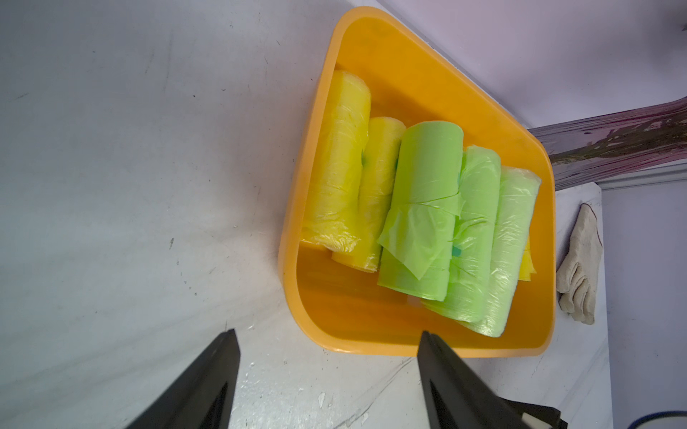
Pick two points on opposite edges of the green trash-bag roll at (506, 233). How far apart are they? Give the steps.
Physical span ≈ 14.4 cm
Edges: (480, 333), (524, 169)
Apparent span = √((524 − 480)² + (333 − 169)²) = 170 px
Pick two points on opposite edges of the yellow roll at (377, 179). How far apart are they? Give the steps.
Physical span ≈ 13.0 cm
Edges: (353, 267), (394, 119)
Apparent span = √((394 − 353)² + (267 − 119)²) = 154 px
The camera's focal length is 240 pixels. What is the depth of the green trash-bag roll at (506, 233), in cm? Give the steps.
Depth = focal length × physical span ÷ apparent span = 240 × 14.4 ÷ 170 = 20.3 cm
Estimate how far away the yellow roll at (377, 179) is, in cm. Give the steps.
Depth = focal length × physical span ÷ apparent span = 240 × 13.0 ÷ 154 = 20.3 cm
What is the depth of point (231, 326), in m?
0.185
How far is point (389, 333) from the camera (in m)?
0.189
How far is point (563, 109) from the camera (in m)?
0.458
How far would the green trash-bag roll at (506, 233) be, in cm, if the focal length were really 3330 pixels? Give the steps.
Depth = focal length × physical span ÷ apparent span = 3330 × 14.4 ÷ 170 = 282.1 cm
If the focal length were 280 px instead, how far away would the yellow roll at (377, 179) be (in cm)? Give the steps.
Depth = focal length × physical span ÷ apparent span = 280 × 13.0 ÷ 154 = 23.6 cm
